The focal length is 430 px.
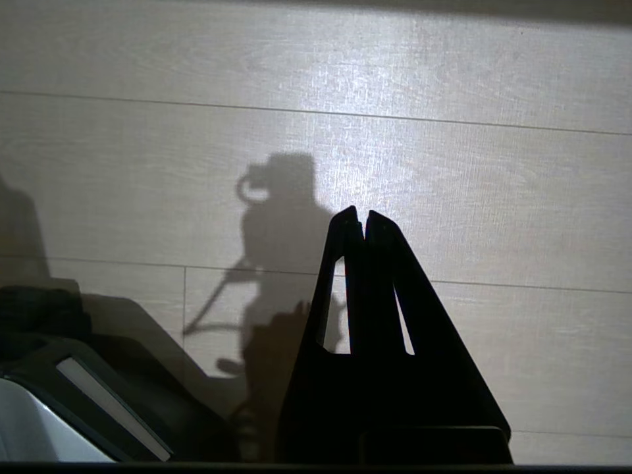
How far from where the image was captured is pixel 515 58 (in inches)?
19.28

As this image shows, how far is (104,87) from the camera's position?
507 mm

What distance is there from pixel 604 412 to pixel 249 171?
555 mm

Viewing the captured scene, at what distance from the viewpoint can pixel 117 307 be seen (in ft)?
1.77

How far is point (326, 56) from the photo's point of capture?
0.49 metres

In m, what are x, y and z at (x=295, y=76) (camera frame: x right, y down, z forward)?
(-0.025, -0.188, 0.499)

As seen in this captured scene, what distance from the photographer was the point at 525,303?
52.6 cm

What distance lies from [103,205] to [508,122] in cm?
50.0

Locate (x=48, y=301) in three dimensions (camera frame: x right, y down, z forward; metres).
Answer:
(-0.285, 0.069, 0.458)

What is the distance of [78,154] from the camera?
518 millimetres

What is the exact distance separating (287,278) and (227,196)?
0.12 m

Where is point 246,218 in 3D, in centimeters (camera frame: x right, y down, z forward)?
(-8.5, -2.3, 52.2)

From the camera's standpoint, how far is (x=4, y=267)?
53.7 cm

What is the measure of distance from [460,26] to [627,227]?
32.0 centimetres

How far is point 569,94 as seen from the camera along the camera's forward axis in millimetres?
493

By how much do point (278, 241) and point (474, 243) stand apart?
0.24m

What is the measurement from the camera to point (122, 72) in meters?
0.50

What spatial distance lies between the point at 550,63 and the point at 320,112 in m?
0.28
